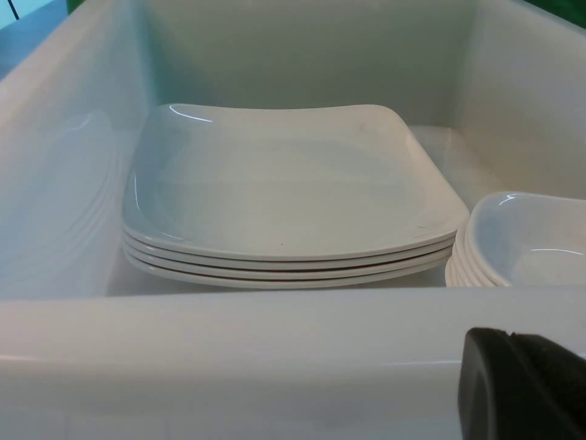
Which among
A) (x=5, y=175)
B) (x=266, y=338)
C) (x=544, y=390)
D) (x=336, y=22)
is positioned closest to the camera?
(x=544, y=390)

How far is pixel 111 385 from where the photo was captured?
13.0cm

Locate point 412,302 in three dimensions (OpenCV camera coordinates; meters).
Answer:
(0.032, 0.022, 0.146)

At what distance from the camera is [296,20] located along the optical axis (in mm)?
541

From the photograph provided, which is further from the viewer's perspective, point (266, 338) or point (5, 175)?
point (5, 175)

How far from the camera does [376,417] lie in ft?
0.434

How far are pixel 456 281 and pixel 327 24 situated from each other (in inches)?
13.23

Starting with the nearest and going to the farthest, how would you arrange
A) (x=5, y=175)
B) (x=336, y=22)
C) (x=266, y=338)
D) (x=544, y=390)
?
(x=544, y=390) < (x=266, y=338) < (x=5, y=175) < (x=336, y=22)

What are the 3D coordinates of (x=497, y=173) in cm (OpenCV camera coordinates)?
(19.4, -4.4, 52.0)

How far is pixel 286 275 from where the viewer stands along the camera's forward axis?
0.330 metres

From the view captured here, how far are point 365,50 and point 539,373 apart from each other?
0.513m

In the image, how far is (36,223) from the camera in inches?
10.29

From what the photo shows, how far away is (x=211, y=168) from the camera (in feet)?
1.467

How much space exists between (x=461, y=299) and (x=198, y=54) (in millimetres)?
462

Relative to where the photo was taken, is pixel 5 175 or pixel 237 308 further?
pixel 5 175

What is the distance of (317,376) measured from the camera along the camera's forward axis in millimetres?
128

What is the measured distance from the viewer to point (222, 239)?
36.5cm

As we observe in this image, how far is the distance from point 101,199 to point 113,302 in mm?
227

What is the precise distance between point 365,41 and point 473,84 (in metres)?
0.121

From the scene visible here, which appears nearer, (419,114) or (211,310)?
(211,310)

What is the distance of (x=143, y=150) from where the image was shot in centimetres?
44.2

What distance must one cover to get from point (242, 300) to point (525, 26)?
435mm

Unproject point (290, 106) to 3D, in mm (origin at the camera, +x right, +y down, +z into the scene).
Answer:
(-2, -121, 591)
